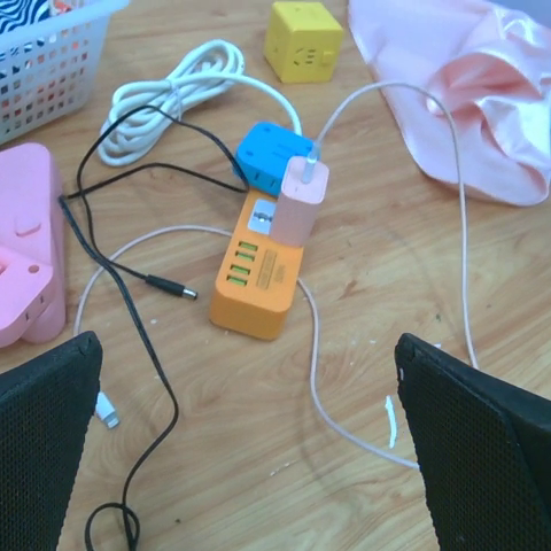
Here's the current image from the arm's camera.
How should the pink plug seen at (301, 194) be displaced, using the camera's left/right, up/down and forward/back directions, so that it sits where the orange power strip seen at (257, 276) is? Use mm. left by 27 millimetres, down by 50 millimetres, forward by 7 millimetres
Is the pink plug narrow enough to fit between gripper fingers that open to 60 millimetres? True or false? true
